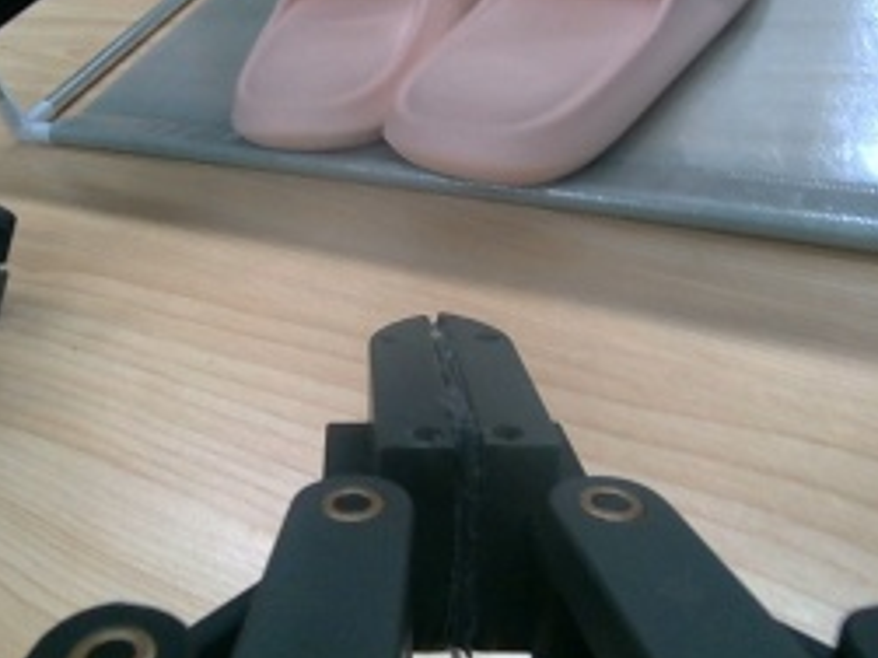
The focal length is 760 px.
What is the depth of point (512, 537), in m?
0.079
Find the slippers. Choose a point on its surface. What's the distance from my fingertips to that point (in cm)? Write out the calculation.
Where the fingertips would meet: pixel (428, 378), depth ≈ 11.2 cm
Slippers: pixel (505, 50), depth ≈ 29.5 cm
Forward = object depth − fingertip depth = 29.5 − 11.2 = 18.3 cm
Right of the fingertips ≈ 4.4 cm
Down from the fingertips ≈ -11.7 cm
Total distance = √(forward² + right² + down²) = √(18.3² + 4.4² + (-11.7)²) = 22.2 cm
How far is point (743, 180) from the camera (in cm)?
26.7
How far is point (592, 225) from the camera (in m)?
0.275
